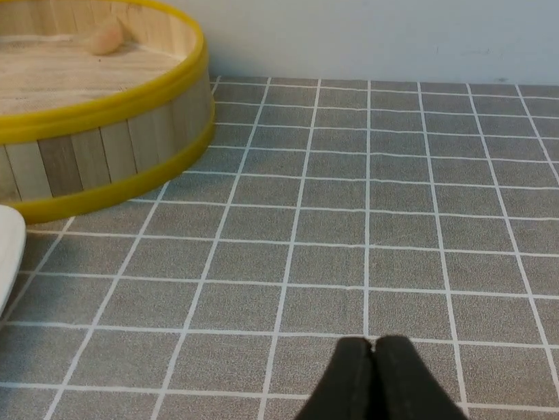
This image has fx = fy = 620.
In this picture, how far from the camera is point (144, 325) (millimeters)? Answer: Close to 332 millimeters.
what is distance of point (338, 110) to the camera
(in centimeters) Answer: Its depth is about 52.7 centimeters.
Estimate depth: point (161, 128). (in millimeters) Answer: It's roughly 426 millimeters from the lens.
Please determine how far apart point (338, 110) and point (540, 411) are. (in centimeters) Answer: Approximately 32.4 centimeters.
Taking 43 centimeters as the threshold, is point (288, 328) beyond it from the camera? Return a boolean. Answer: false
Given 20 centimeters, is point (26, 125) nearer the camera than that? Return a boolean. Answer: false
